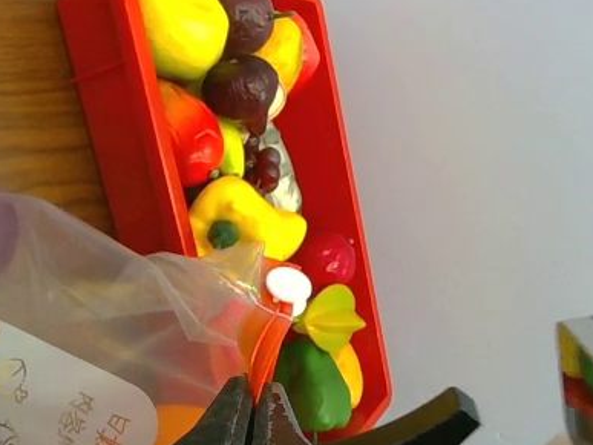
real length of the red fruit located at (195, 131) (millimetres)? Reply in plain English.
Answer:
Around 63mm, longest side.
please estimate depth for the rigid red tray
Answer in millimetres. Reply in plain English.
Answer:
It's roughly 378mm from the lens.
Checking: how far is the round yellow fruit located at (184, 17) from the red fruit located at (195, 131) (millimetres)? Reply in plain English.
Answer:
Straight line: 71mm.
